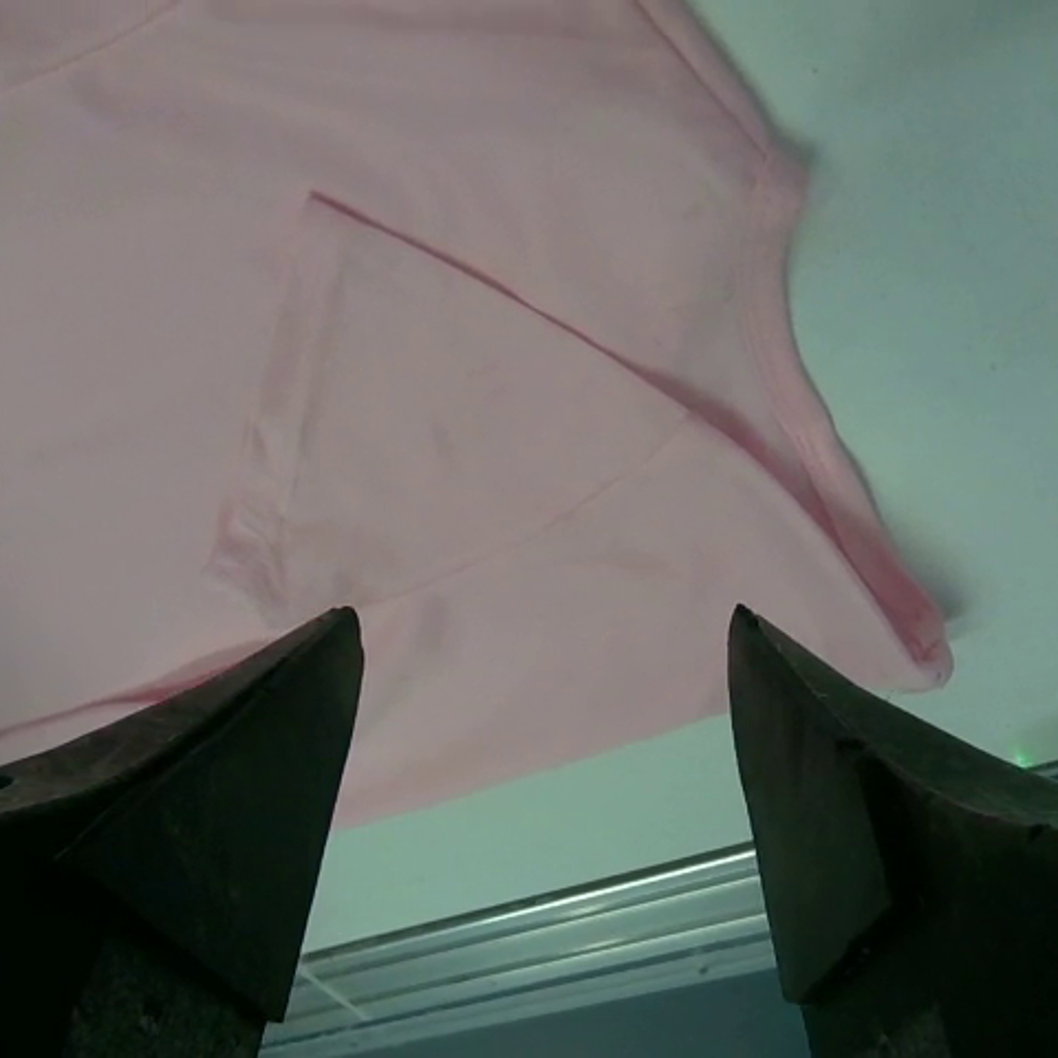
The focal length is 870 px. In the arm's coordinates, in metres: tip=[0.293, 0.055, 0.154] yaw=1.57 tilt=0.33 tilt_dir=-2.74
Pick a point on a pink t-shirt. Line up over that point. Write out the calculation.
Pink t-shirt: pixel (267, 314)
Going straight down, the gripper lands at: (620, 331)
Error right in the image: about -0.115 m
Error up in the image: about 0.002 m
Image right, in the arm's axes = (cos(yaw), sin(yaw)) = (cos(1.57), sin(1.57)) = (0.001, 1.000)
Image up, in the arm's axes = (-sin(yaw), cos(yaw)) = (-1.000, 0.001)
Move = error right * image right + error up * image up = -0.115 * (0.001, 1.000) + 0.002 * (-1.000, 0.001) = (-0.002, -0.115) m
New position = tip + move = (0.293, 0.055) + (-0.002, -0.115) = (0.291, -0.060) m
Distance to move = sqrt((-0.002)^2 + (-0.115)^2) = 0.115 m
Already lined up (within 0.02 m)? 0.115 >= 0.02, so no
